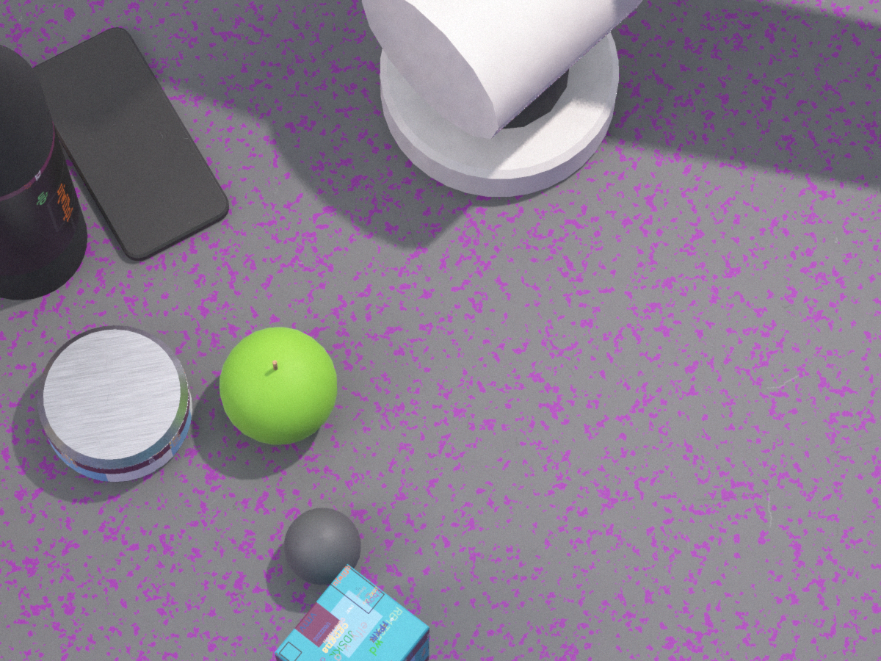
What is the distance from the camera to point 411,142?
149.4 centimetres

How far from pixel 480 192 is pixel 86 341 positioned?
0.25 meters

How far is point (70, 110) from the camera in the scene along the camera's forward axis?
5.001 feet

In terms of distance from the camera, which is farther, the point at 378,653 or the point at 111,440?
the point at 111,440

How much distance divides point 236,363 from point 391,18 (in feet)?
0.69

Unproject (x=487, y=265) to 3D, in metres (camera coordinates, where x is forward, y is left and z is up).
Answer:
(1.501, -0.027, 0.038)

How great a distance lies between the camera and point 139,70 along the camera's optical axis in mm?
1534

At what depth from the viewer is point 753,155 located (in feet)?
5.01

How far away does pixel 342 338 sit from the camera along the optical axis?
1.49 metres

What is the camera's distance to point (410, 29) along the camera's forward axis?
4.574 ft

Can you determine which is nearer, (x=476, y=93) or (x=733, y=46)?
(x=476, y=93)

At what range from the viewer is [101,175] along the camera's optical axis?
1.51m

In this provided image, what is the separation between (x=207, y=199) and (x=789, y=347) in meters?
0.35

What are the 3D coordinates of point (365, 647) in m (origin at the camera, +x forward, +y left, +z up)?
(1.341, 0.039, -0.166)

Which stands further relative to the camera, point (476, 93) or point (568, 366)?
point (568, 366)

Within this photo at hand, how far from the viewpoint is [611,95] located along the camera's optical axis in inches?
59.16

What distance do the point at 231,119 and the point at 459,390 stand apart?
0.22 m
